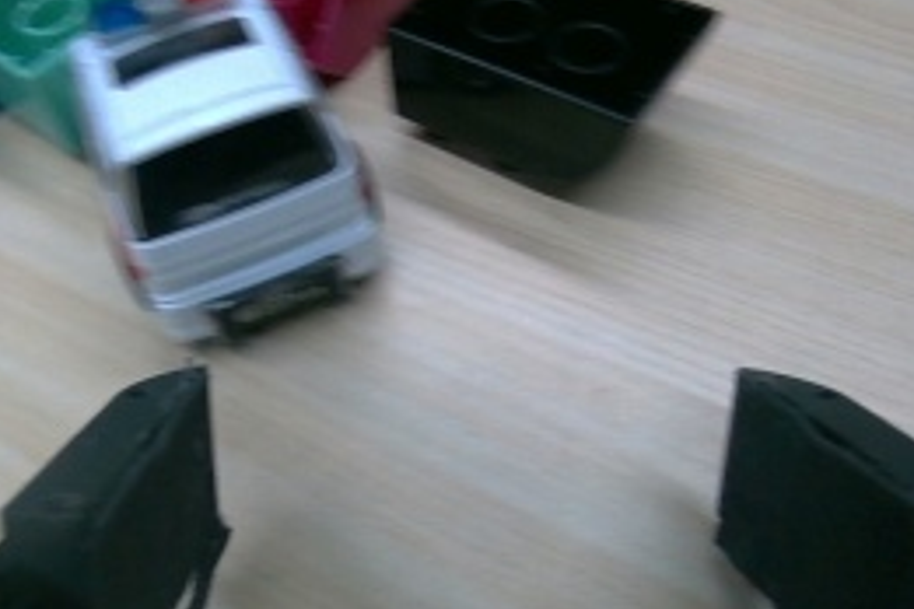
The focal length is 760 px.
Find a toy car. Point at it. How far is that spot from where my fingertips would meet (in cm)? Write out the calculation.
Where the fingertips would meet: pixel (461, 408), depth ~ 11.2 cm
Toy car: pixel (229, 162), depth ~ 10.8 cm
Ahead = object depth - fingertip depth = 10.8 - 11.2 = -0.4 cm
Right of the fingertips ~ -3.3 cm
Down from the fingertips ~ -3.5 cm
Straight-line distance = sqrt(ahead**2 + right**2 + down**2) = sqrt((-0.4)**2 + (-3.3)**2 + (-3.5)**2) = 4.8 cm
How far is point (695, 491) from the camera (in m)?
0.109
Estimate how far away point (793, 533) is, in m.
0.077
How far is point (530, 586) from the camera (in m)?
0.104
